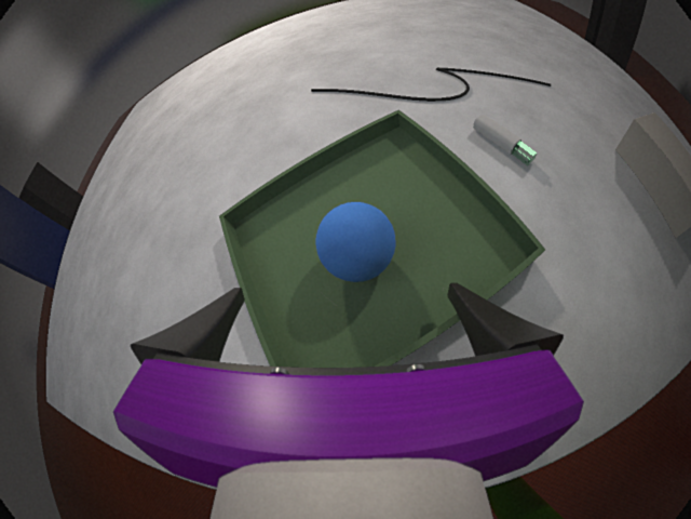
<question>From the camera, how far is pixel (357,131)?
A. 13.2 inches
B. 6.7 inches</question>
<answer>B.</answer>
<question>hey which is further back, the ball at (355,241) or the plug at (504,138)
A. the ball
B. the plug</question>
<answer>B.</answer>
<question>distance camera the tray at (428,256)
A. 3.8 inches
B. 5.5 inches</question>
<answer>B.</answer>
<question>Pixel (468,173) closer than 13 inches to the lens?
A. No
B. Yes</question>
<answer>B.</answer>
<question>Which has the larger distance to the camera, pixel (121,155) or pixel (544,145)?
A. pixel (544,145)
B. pixel (121,155)</question>
<answer>B.</answer>
